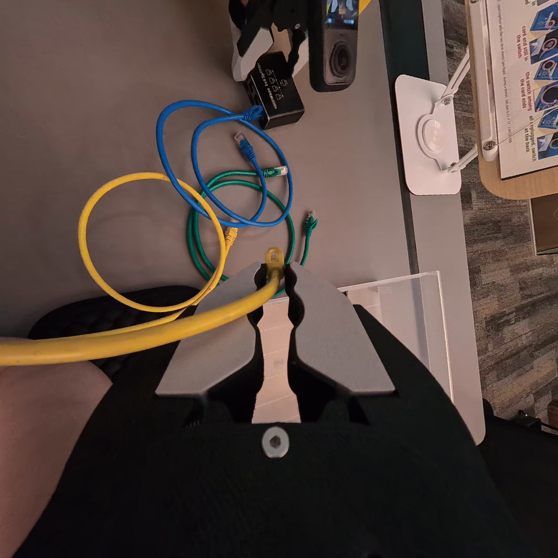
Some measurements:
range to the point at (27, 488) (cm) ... 22.8
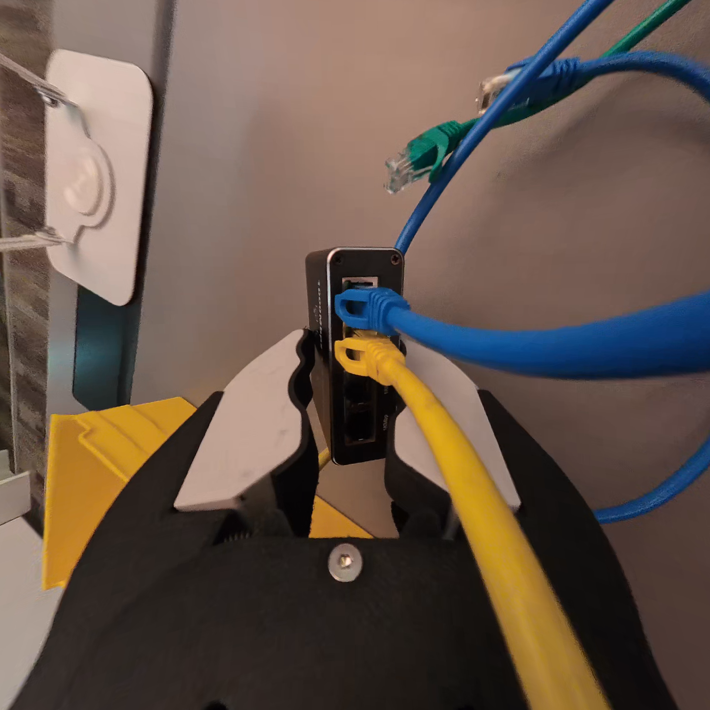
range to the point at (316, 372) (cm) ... 13.5
